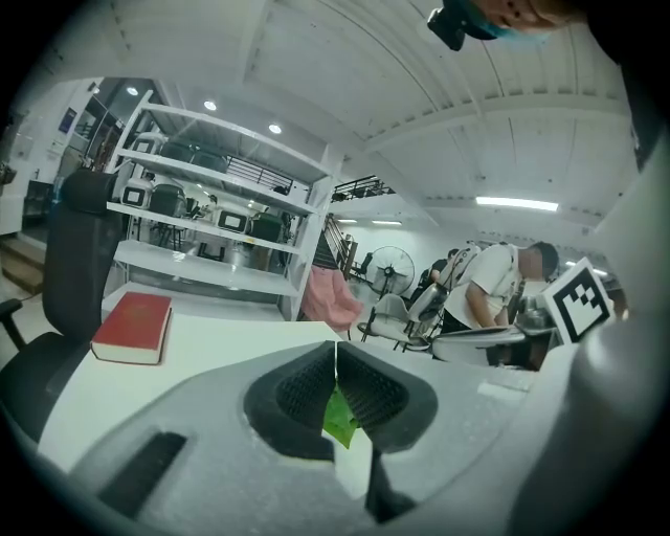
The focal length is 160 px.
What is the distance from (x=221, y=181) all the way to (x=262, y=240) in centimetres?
67.0

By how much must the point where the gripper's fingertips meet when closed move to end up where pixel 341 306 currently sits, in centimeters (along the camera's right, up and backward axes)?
(7.5, -49.8, -191.3)

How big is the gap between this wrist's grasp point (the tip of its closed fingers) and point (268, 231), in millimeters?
1464

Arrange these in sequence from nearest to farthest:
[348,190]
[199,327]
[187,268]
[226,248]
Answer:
[199,327] → [187,268] → [226,248] → [348,190]

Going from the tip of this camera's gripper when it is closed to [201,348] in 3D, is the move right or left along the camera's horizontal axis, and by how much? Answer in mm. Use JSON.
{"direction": "left", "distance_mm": 375}

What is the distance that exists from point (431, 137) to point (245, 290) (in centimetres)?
323.8

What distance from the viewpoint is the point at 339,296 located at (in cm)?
209.7

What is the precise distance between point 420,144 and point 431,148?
178mm

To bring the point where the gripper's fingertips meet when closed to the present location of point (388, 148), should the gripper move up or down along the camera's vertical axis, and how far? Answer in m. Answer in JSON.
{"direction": "up", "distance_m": 1.982}

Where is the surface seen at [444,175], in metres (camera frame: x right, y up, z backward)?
(1.970, 1.610, -2.301)

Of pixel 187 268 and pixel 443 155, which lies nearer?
pixel 187 268

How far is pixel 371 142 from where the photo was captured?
2.05 metres

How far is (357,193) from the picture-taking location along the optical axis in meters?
6.27

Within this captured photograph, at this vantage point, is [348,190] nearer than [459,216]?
No

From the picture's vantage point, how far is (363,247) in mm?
6483

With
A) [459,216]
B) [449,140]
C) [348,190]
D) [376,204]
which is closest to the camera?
[449,140]

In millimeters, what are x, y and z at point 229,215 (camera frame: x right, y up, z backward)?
(-914, 425, -1188)

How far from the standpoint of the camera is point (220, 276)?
1.26m

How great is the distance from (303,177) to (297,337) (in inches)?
72.13

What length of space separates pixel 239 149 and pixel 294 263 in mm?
1451

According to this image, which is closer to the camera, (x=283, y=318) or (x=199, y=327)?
(x=199, y=327)

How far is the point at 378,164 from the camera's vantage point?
2.48m

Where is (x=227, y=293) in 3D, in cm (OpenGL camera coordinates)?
(-134.2, -36.9, -173.0)

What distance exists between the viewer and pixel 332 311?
1.65 meters

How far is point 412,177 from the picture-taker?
2.81m

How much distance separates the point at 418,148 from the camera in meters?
1.94

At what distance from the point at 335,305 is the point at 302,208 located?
1.27m
